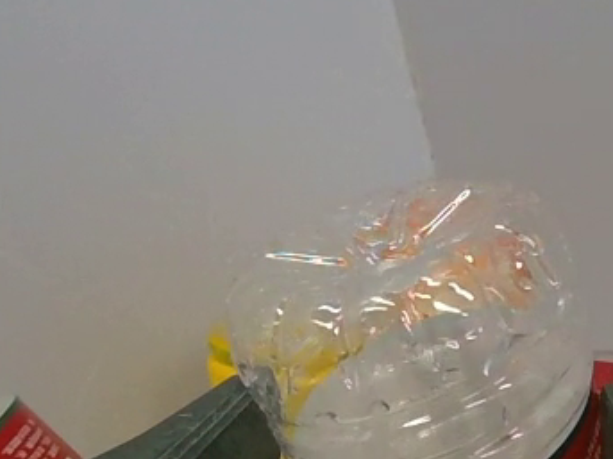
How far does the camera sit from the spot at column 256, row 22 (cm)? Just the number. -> 41.0
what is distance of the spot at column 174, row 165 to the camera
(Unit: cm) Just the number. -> 37.1
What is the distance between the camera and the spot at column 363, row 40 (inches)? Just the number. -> 18.9
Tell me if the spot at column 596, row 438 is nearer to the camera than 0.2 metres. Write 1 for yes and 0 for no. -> 1
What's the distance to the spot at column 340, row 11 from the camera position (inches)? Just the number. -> 18.1
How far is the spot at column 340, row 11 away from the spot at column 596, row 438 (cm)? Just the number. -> 36.8
